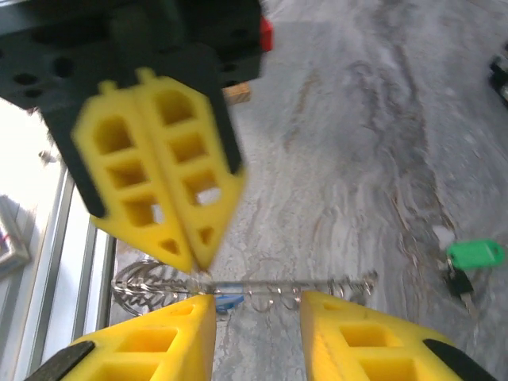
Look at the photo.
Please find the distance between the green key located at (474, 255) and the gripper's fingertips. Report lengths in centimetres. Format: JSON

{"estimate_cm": 25.1}

